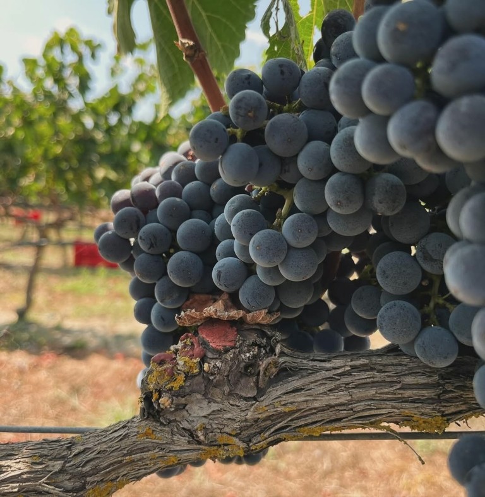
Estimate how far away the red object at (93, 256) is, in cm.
728.2
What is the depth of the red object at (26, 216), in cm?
777.4
